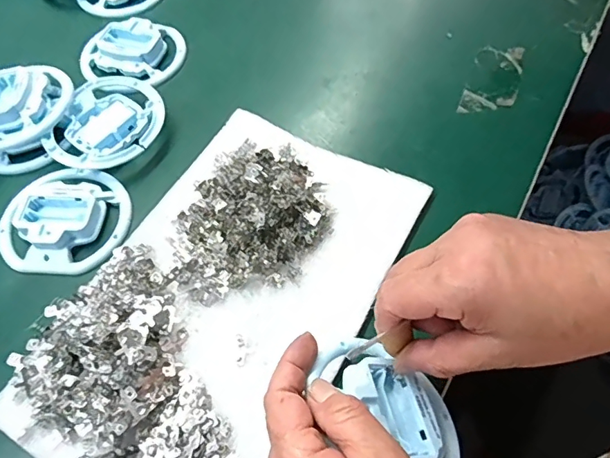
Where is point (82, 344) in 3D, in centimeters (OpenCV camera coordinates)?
(-14.0, 7.3, 29.1)

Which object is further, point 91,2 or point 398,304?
point 91,2

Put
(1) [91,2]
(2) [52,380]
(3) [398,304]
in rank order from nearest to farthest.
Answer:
(3) [398,304], (2) [52,380], (1) [91,2]

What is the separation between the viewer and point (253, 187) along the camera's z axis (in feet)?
1.197

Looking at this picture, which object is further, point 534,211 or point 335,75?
point 534,211

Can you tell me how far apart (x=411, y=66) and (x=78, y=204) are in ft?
1.112

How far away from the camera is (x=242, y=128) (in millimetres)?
421

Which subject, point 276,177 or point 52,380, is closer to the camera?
point 52,380

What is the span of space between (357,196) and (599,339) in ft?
0.648

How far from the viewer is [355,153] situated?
41.1 centimetres

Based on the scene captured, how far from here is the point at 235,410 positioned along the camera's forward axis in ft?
0.968

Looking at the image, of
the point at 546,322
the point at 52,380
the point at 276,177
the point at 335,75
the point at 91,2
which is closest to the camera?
the point at 546,322

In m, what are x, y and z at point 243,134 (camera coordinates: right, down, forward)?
(-0.055, -0.082, 0.416)

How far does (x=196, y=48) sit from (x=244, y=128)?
139 millimetres

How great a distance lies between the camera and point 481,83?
0.463 m

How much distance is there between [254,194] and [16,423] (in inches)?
8.71

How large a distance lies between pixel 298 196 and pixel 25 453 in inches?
9.84

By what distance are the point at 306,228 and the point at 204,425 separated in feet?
0.502

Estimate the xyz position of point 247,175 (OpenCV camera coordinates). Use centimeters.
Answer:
(-4.5, -4.2, 37.1)

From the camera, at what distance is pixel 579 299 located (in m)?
0.218

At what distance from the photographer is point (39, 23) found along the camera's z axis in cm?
53.7

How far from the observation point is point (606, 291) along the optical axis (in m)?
0.218

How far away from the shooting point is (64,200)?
1.223ft
